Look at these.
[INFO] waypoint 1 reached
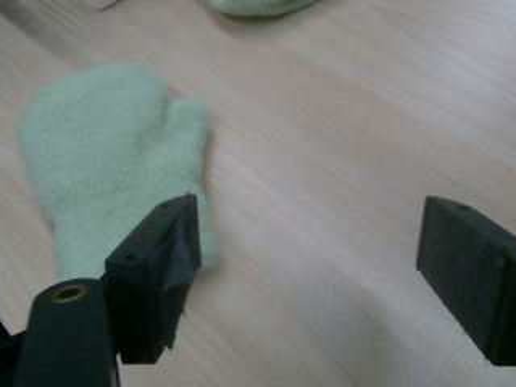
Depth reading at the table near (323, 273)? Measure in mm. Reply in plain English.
In this image, the depth of the table near (323, 273) is roughly 141 mm.
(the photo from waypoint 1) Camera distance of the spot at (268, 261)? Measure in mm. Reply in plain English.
The camera sees the spot at (268, 261) at a depth of 145 mm.
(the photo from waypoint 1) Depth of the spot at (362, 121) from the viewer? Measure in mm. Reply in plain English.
The distance between the lens and the spot at (362, 121) is 177 mm.
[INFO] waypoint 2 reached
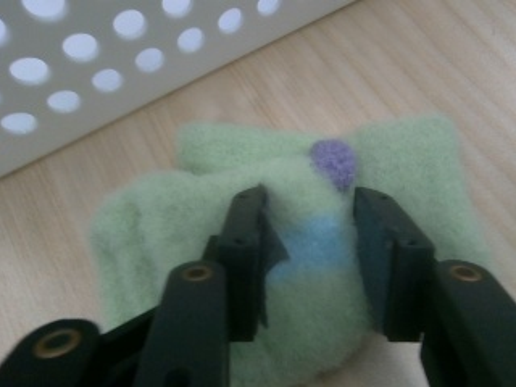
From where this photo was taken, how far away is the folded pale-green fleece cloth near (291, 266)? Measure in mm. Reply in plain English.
The folded pale-green fleece cloth near (291, 266) is at a depth of 94 mm.
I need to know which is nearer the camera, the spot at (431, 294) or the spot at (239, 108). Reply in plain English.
Of the spot at (431, 294) and the spot at (239, 108), the one in front from the camera's view is the spot at (431, 294).
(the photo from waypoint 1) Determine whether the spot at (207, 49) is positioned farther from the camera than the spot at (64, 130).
yep
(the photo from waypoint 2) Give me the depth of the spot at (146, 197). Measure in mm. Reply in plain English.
Seen from the camera, the spot at (146, 197) lies at a depth of 107 mm.
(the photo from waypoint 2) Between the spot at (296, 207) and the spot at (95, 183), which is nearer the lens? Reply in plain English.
Between the spot at (296, 207) and the spot at (95, 183), the nearer to the camera turns out to be the spot at (296, 207).
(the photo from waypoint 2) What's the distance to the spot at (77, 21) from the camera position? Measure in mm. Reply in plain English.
The distance between the lens and the spot at (77, 21) is 94 mm.
